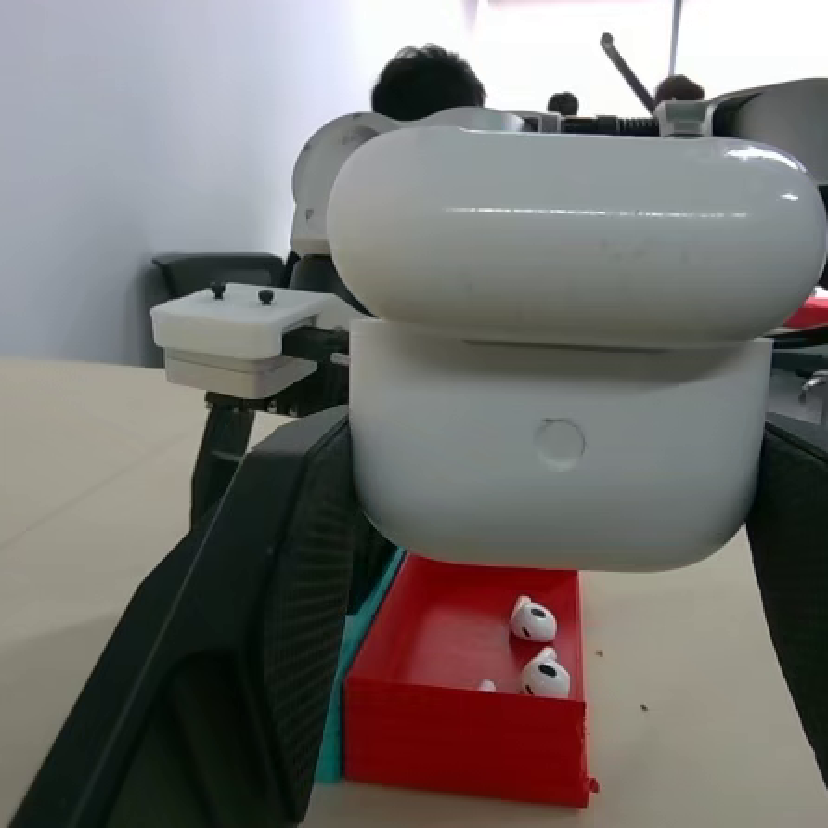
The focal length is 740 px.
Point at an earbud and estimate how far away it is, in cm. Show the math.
Position in the image: (544, 678)
Edge pixels: (523, 670), (569, 675)
Size in the image = sqrt((569 - 523)^2 + (675 - 670)^2) = 46 px
True size ≈ 1.6 cm
Depth = focal length * true size / size in the image = 740 * 1.6 / 46 = 25.7 cm
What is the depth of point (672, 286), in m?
0.072
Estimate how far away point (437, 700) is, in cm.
21.4
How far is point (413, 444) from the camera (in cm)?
8.6
